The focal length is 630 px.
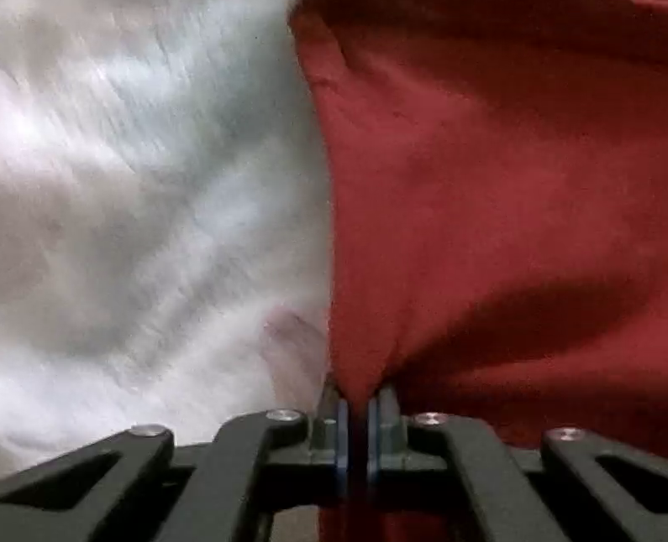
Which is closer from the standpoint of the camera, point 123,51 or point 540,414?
point 540,414

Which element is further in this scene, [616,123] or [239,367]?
[616,123]

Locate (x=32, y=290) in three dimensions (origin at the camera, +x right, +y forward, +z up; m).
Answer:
(-0.137, 0.261, -0.010)

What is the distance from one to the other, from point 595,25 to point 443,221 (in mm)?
207

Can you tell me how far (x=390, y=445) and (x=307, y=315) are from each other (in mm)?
165

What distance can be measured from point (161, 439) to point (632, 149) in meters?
0.29

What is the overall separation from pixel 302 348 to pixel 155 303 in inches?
2.73

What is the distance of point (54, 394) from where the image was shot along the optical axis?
9.84 inches

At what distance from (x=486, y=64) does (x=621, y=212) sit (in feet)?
0.40

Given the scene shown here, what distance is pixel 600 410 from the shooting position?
0.21 metres

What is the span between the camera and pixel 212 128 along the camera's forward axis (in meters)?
0.32

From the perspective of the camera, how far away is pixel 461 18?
34.9cm

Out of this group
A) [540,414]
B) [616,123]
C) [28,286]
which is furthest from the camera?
[616,123]

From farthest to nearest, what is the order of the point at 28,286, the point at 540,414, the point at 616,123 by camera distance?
1. the point at 616,123
2. the point at 28,286
3. the point at 540,414

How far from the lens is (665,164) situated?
0.30 meters

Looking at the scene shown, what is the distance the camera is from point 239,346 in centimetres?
26.8

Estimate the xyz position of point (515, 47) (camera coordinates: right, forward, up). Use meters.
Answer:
(0.110, 0.352, 0.136)

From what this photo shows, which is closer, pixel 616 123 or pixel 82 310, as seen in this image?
pixel 82 310

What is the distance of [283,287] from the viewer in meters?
0.28

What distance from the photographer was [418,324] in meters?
0.22

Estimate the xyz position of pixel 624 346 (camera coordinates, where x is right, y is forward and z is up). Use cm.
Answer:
(11.5, 22.8, -3.1)

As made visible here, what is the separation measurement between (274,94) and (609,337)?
0.695 feet

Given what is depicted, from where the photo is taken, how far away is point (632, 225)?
0.882ft
